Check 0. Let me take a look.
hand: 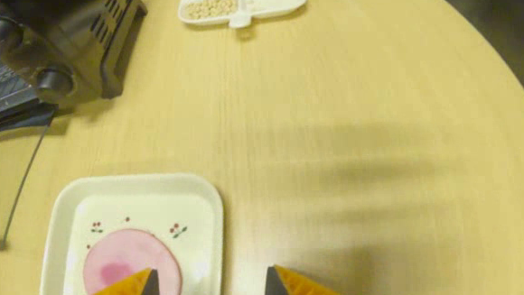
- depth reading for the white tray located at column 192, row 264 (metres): 0.179
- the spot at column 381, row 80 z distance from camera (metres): 0.235
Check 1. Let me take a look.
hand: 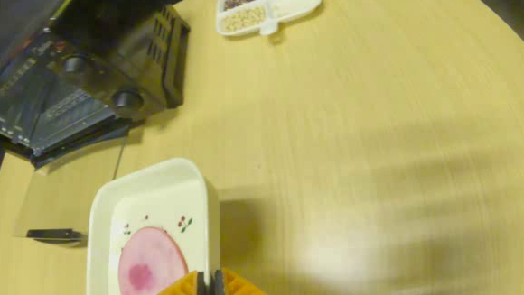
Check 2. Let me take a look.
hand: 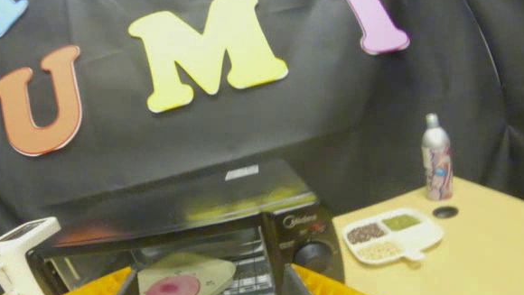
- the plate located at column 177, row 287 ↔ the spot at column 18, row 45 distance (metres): 0.810
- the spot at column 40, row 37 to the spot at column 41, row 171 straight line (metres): 0.428
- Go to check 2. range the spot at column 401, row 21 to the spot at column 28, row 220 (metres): 1.230
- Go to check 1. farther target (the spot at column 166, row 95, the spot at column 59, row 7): spot at column 166, row 95
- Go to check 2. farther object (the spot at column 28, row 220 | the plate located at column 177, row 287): spot at column 28, row 220
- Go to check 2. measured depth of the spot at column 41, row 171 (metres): 0.594
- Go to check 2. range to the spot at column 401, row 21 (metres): 0.687
